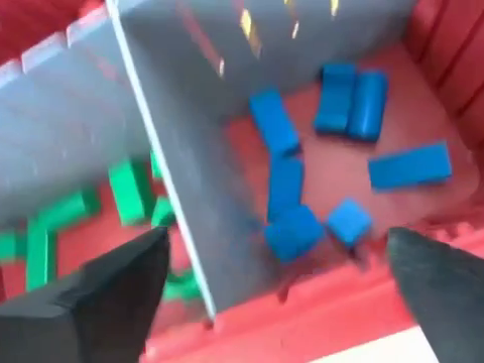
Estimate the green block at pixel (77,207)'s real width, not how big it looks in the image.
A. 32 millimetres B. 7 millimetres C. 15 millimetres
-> A. 32 millimetres
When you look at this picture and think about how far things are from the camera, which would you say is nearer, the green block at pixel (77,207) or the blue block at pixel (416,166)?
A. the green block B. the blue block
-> B. the blue block
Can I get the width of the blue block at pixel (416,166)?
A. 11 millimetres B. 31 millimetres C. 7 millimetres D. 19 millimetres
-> B. 31 millimetres
